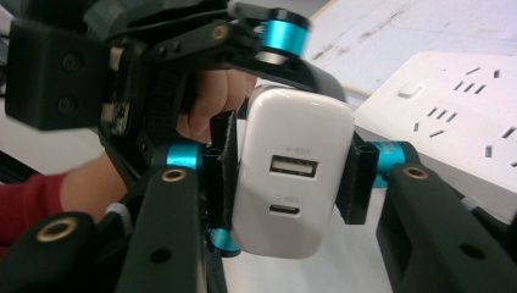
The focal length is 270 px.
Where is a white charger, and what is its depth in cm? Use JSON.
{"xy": [299, 134], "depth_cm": 9.5}
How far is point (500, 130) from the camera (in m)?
0.137
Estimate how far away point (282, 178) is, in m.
0.090
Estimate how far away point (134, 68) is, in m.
0.127
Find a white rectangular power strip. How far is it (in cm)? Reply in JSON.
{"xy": [442, 106], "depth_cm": 16.7}
